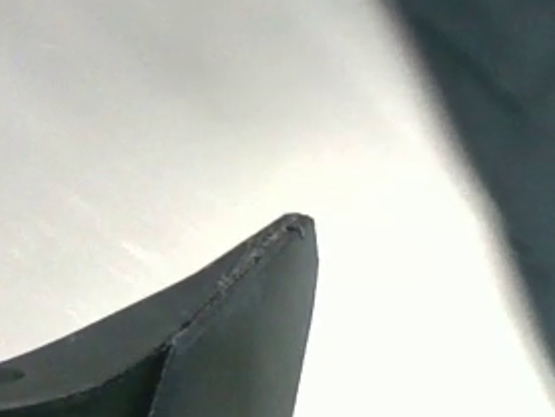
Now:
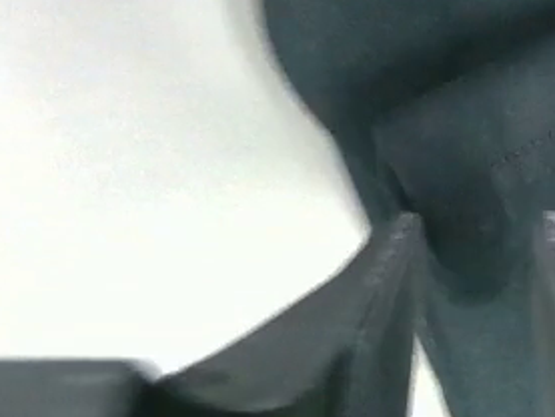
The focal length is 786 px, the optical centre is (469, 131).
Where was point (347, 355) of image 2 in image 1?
on the gripper
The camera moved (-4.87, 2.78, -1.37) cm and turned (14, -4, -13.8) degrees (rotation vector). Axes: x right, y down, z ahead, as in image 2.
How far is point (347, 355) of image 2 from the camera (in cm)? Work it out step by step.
Same point in image 1: it moves with the camera, so can't triangulate
Depth by eye ≈ 8.1 cm
